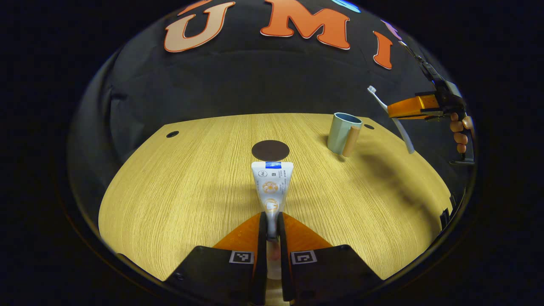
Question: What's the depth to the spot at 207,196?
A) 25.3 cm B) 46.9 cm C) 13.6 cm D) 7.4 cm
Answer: A

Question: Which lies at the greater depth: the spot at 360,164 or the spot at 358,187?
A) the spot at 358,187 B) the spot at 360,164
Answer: B

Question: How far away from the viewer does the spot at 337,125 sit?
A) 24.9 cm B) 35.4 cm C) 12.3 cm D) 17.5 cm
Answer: B

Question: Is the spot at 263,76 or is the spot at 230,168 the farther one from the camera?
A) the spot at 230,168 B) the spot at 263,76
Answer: B

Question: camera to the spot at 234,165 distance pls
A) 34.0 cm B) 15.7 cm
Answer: A

